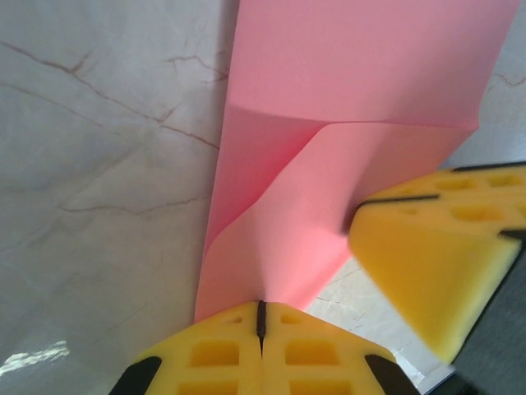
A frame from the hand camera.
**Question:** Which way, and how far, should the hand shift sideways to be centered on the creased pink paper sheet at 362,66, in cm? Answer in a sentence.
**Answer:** The left-right offset of the creased pink paper sheet at 362,66 with respect to the end effector is 2.4 centimeters to the right.

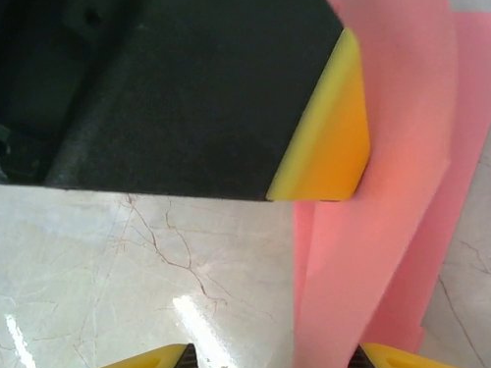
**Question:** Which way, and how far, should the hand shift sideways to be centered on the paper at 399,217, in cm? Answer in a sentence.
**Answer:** The left-right offset of the paper at 399,217 with respect to the end effector is 3.3 centimeters to the right.

